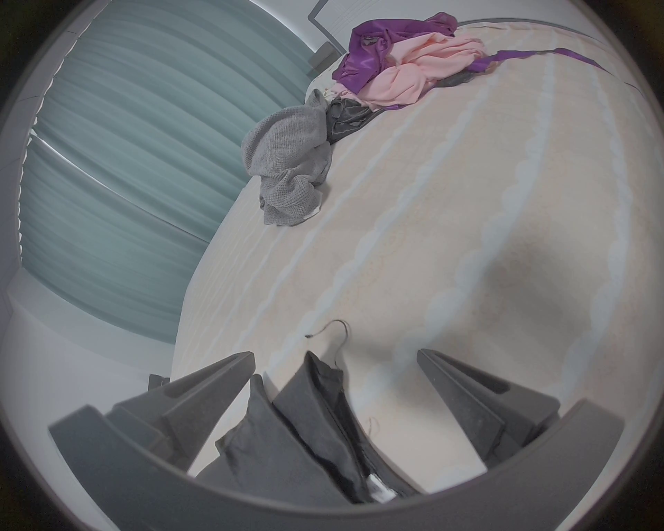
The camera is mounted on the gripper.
How far from the camera would you say the spot at (338,370) is? A rough figure will do. Roughly 11 centimeters from the viewpoint.
Measure the spot at (218,178) to the spot at (368,165), straight line. A rough figure will do. I'd say 137 centimeters.
Going by depth from the camera, is the spot at (219,325) the nearer one relative to the spot at (488,278)? Answer yes or no. No
